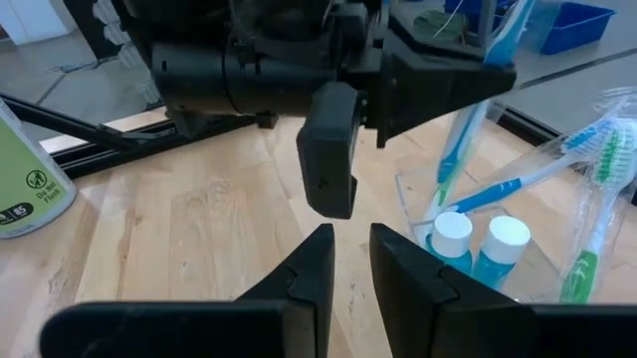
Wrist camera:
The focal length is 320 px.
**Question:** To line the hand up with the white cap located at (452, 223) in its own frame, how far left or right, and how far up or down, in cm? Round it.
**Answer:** right: 7, down: 4

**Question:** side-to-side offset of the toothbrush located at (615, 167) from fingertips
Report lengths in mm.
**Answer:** right: 119

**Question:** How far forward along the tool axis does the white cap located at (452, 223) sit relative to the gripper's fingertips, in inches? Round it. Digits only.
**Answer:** 3

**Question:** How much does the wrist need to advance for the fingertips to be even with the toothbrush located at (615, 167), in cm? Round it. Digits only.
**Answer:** 4

